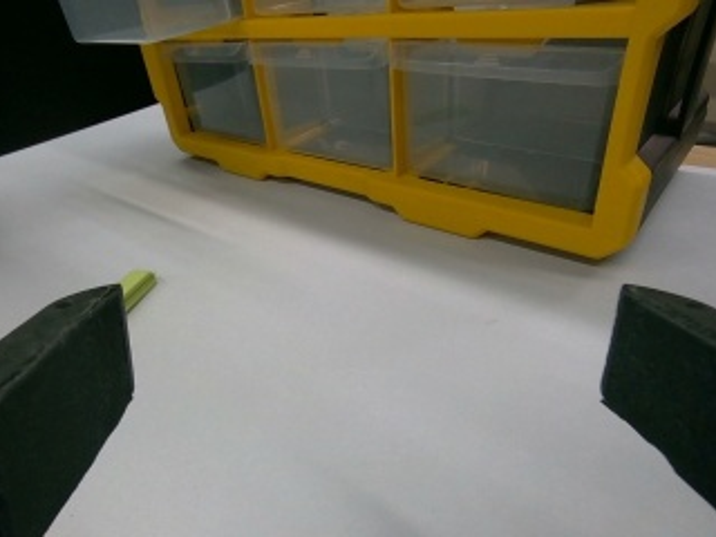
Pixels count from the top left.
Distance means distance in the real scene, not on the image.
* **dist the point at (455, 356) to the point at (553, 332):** 4.5 cm.
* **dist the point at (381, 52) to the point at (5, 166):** 47.4 cm.
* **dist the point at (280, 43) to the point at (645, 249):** 25.0 cm.
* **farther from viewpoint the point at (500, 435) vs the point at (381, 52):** The point at (381, 52).
